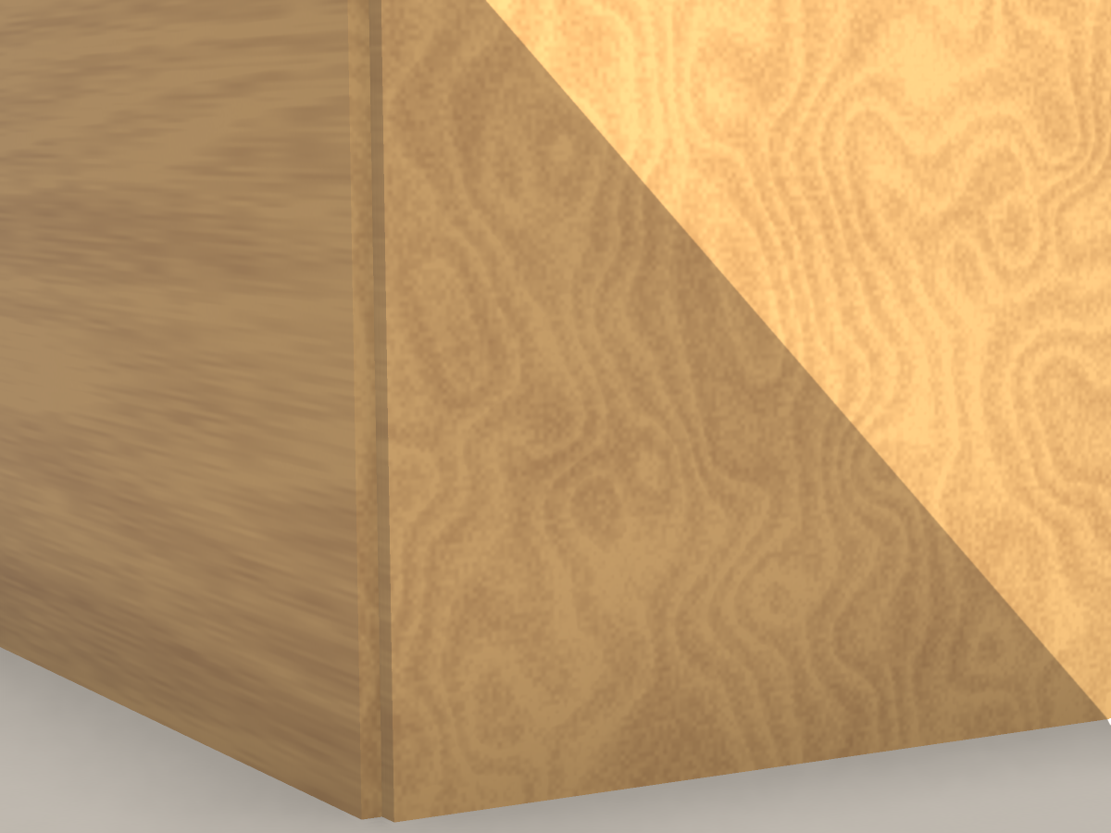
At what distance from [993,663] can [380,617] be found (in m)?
0.12

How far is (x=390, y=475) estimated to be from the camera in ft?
1.40

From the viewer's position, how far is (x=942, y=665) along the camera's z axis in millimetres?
481

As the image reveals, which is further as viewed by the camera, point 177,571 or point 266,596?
point 177,571

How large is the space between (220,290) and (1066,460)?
148 mm

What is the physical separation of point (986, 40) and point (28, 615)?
0.22 metres

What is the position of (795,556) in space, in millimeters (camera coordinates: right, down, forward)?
(39, 23, 464)

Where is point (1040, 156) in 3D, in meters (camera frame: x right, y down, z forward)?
(0.082, -0.044, 0.482)

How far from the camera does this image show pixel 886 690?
476 mm

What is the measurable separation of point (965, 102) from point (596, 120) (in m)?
0.07

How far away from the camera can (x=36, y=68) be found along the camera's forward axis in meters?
0.54

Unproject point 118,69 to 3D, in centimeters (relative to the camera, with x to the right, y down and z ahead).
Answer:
(-7.7, -6.1, 50.3)

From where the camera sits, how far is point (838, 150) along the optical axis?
46.2 centimetres

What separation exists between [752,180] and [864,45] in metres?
0.03

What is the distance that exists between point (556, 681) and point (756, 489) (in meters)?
0.05

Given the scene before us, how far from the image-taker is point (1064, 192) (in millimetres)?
486

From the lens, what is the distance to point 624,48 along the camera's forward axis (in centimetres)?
44.0

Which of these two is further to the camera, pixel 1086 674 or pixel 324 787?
pixel 1086 674

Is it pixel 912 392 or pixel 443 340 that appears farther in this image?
pixel 912 392

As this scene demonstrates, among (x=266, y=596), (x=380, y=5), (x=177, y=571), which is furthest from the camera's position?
(x=177, y=571)

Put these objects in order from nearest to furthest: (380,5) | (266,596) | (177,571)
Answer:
1. (380,5)
2. (266,596)
3. (177,571)

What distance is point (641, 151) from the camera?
44.3 cm

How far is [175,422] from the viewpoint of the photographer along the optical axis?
19.28 inches
